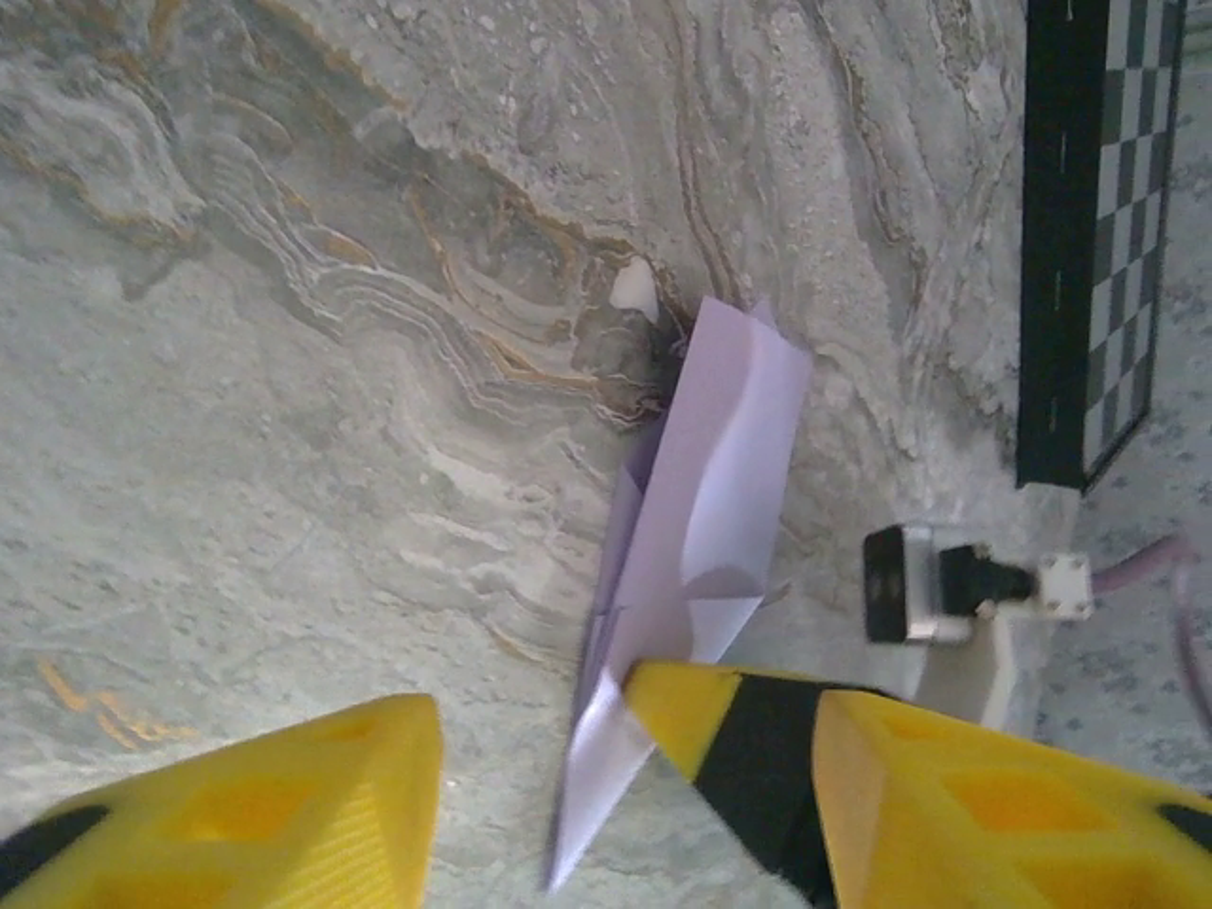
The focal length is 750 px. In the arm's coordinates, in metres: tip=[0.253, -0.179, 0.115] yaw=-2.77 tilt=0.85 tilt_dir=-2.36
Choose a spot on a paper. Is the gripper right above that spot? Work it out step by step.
Paper: pixel (716, 474)
Spot straight below the gripper: (291, 570)
Error right in the image ≈ 0.143 m
Error up in the image ≈ 0.006 m
Image right, in the arm's axes = (cos(yaw), sin(yaw)) = (cos(-2.77), sin(-2.77)) = (-0.932, -0.363)
Image up, in the arm's axes = (-sin(yaw), cos(yaw)) = (0.363, -0.932)
Move = error right · image right + error up · image up = 0.143 · (-0.932, -0.363) + 0.006 · (0.363, -0.932) = (-0.131, -0.058) m
New position = tip + move = (0.253, -0.179) + (-0.131, -0.058) = (0.122, -0.237) m
Length of the move = √((-0.131)² + (-0.058)²) = 0.143 m
Lined up (within 0.02 m)? 0.143 ≥ 0.02, so no
